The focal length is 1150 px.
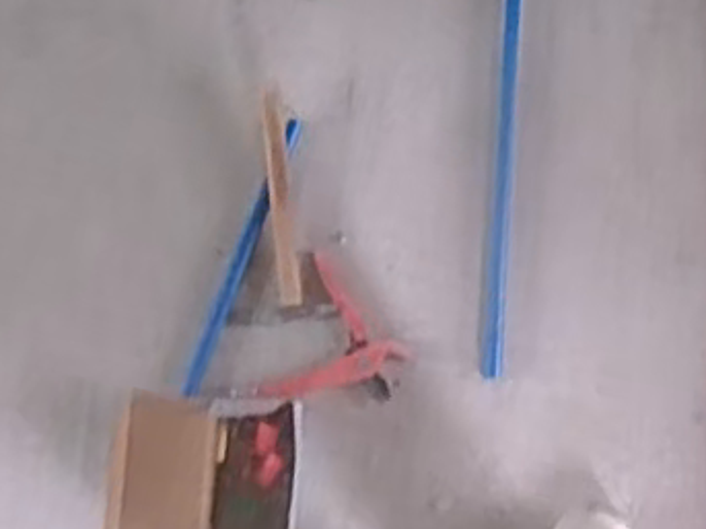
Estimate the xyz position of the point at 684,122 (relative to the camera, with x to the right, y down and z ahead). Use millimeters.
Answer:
(429, -182, 1448)

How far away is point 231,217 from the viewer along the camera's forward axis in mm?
1522

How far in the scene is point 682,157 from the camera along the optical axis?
1.444 meters

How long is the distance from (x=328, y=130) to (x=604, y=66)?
368mm

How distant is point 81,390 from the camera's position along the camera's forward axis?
4.932 feet

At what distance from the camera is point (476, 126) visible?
1.472 metres

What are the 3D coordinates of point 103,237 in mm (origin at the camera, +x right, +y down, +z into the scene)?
(-318, -38, 1531)

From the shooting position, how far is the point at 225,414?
140.4 cm

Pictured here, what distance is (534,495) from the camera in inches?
56.11

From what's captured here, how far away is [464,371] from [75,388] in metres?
0.486

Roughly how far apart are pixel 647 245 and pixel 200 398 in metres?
0.579

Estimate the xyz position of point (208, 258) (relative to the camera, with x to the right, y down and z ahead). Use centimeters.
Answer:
(-18.2, -1.0, 151.3)

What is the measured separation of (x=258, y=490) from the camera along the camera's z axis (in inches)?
55.44

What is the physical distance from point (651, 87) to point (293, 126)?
46.9cm

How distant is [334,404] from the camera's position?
1.439 meters

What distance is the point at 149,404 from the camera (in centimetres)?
139.1
